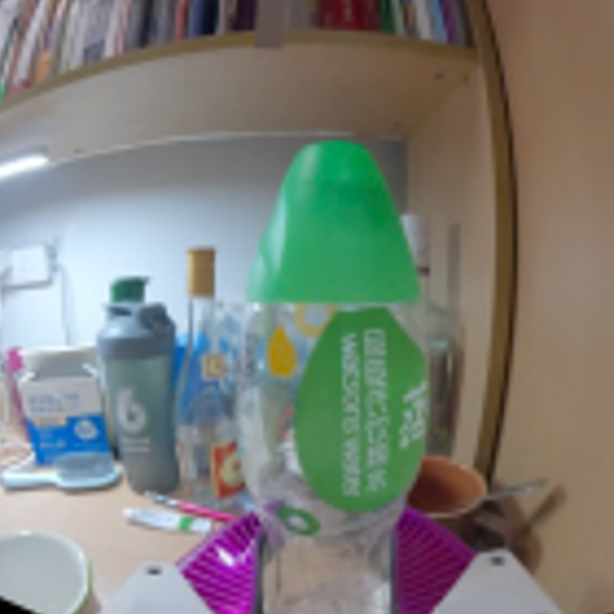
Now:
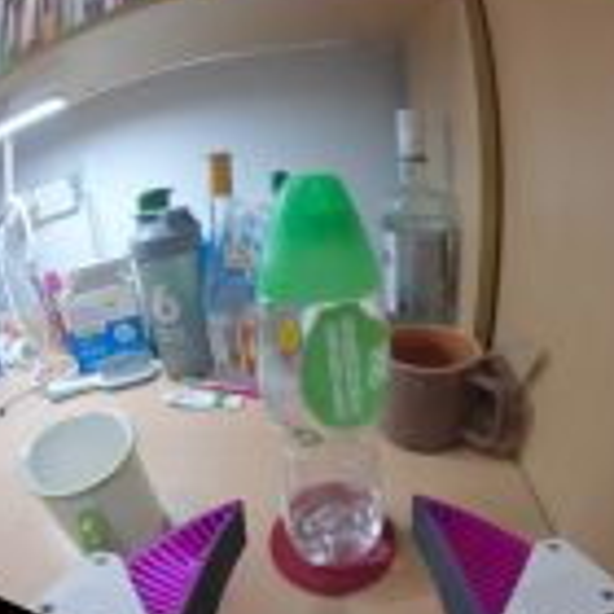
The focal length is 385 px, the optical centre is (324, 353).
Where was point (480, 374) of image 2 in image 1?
[485, 515]
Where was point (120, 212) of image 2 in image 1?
[92, 297]
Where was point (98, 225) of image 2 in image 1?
[70, 304]
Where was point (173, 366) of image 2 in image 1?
[136, 476]
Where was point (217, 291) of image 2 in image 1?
[189, 399]
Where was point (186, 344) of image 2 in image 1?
[152, 455]
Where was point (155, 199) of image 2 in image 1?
[130, 289]
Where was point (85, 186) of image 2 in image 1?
[61, 258]
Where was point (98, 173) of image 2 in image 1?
[74, 249]
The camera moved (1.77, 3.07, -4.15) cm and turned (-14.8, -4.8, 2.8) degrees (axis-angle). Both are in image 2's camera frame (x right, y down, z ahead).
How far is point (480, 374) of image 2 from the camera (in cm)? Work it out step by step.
In image 1: (485, 515)
Lens distortion: too large to triangulate
Depth by eye ≈ 31.2 cm
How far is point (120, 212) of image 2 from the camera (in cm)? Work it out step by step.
In image 1: (92, 297)
Lens distortion: too large to triangulate
Depth by eye ≈ 64.6 cm
